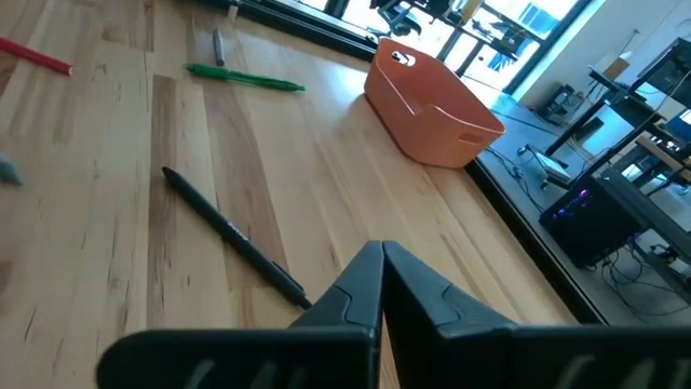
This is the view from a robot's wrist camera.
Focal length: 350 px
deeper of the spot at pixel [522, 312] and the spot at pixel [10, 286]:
spot at pixel [522, 312]
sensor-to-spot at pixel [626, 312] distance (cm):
222.9
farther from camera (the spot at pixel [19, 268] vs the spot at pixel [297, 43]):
spot at pixel [297, 43]
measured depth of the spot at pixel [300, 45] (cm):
54.6
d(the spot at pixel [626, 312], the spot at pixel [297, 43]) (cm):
269.0
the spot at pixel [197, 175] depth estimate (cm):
26.5
